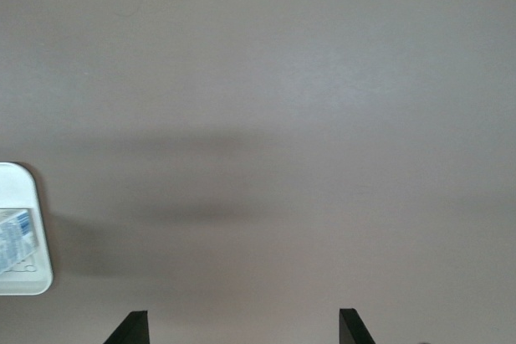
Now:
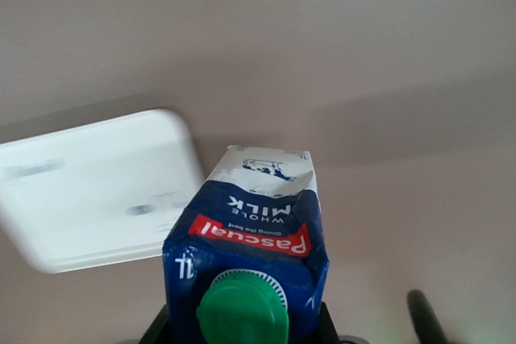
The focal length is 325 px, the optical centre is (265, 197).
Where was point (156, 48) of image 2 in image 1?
[26, 117]
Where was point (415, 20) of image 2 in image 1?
[230, 139]
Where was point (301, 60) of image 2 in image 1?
[141, 150]
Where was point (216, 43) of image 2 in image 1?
[75, 124]
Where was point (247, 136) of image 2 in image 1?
[93, 201]
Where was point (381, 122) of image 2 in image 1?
[205, 212]
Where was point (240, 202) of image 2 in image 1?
out of view
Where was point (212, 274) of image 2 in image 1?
moved
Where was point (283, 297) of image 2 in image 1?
out of view
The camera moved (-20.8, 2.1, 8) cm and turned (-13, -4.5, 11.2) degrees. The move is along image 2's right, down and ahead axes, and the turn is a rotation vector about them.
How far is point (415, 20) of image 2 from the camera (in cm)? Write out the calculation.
In image 1: (230, 139)
Lens distortion: small
With the camera's turn undone = (230, 139) rotated by (13, 4.5, -11.2) degrees = (235, 66)
Shift in x = 235 - 415 = -180 px
Pixels from centre = 235 - 265 = -30 px
Depth = (focal length · move right - pixels from centre · move ahead) / shift = (325 · (-20.8) - (-30) · 8) / (-180) = (-6760 - (-240)) / (-180) = -6520 / (-180) = 36.2 cm
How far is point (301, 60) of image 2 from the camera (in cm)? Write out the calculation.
In image 1: (141, 150)
Lens distortion: small
With the camera's turn undone = (141, 150) rotated by (13, 4.5, -11.2) degrees = (150, 98)
Shift in x = 150 - 301 = -151 px
Pixels from centre = 150 - 265 = -115 px
Depth = (focal length · move right - pixels from centre · move ahead) / shift = (325 · (-20.8) - (-115) · 8) / (-151) = (-6760 - (-920)) / (-151) = -5840 / (-151) = 38.7 cm
